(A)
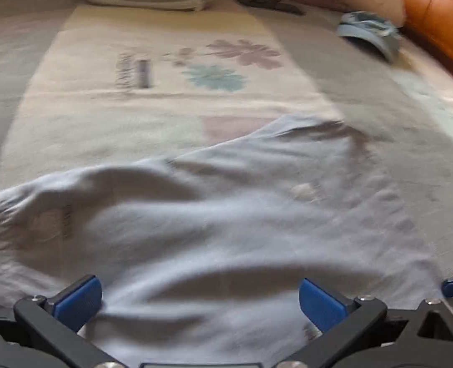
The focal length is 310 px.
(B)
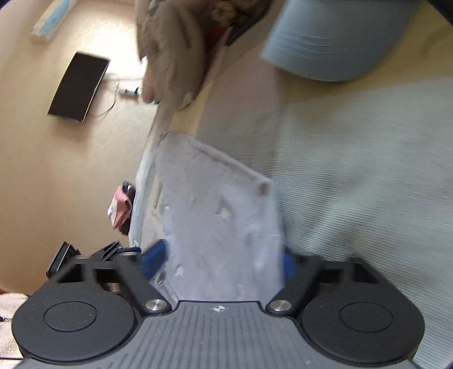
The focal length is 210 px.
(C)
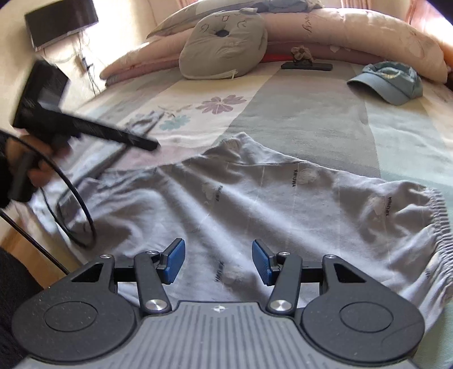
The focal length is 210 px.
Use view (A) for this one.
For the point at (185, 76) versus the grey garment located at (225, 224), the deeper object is the point at (185, 76).
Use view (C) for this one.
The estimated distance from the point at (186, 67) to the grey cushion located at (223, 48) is 15.6 centimetres.
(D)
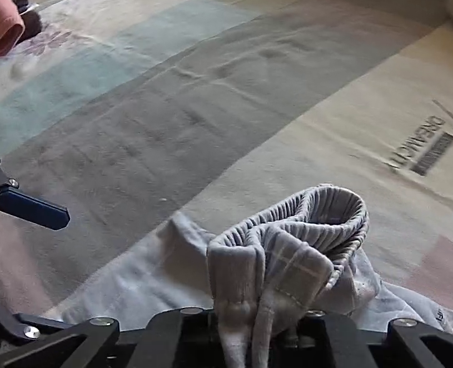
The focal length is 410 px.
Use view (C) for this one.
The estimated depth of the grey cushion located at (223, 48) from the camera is 54.6 centimetres.
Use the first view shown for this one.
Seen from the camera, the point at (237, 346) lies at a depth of 13.5 centimetres.
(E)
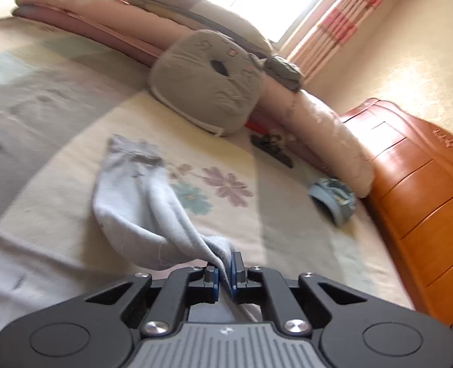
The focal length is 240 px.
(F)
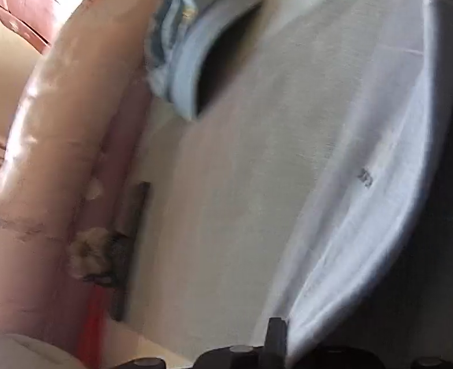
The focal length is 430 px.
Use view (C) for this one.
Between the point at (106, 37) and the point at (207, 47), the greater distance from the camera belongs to the point at (106, 37).
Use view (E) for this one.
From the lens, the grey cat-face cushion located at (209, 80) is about 59.6 centimetres away.
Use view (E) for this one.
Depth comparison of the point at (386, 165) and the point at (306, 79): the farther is the point at (306, 79).
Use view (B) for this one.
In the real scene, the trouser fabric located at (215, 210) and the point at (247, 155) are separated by 7.9 centimetres, point to point.
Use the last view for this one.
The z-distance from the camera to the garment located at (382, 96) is 17.1 centimetres.
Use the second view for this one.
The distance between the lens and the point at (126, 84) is 182.6 centimetres.
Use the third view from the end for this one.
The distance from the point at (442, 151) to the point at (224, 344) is 32.4 centimetres.
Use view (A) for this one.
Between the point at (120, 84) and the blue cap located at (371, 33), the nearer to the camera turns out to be the point at (120, 84).
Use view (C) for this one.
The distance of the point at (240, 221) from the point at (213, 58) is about 57.5 centimetres.
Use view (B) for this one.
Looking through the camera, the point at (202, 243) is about 26.7 centimetres away.
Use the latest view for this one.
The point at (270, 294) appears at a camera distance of 20.2 centimetres.
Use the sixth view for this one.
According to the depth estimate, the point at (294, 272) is 18.9 centimetres from the camera.
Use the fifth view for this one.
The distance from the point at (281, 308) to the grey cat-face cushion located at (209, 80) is 61.9 centimetres.
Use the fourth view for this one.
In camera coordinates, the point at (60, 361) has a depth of 7.4 centimetres.
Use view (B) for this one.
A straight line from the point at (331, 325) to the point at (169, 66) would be 54.8 centimetres long.
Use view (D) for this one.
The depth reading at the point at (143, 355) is 7.6 centimetres.
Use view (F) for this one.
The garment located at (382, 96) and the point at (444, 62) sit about 7.8 centimetres from each other.
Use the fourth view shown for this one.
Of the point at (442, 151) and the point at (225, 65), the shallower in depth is the point at (442, 151).
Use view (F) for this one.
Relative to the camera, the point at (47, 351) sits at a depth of 44.0 centimetres.
